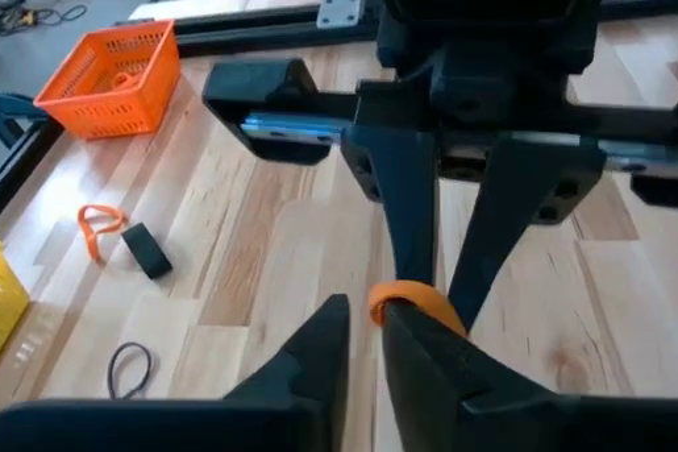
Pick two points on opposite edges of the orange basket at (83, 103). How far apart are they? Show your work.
Physical size ≈ 14.5 cm
Opposite edges: (41, 92), (179, 72)
Size in the image = √((179 - 41)² + (92 - 72)²) = 139 px
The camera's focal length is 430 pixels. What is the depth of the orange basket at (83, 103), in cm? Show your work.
Depth = focal length × physical size / size in the image = 430 × 14.5 / 139 = 44.9 cm
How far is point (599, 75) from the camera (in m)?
0.404
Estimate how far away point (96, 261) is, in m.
0.348
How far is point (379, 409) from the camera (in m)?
0.244
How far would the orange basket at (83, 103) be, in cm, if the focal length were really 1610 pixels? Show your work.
Depth = focal length × physical size / size in the image = 1610 × 14.5 / 139 = 167.9 cm
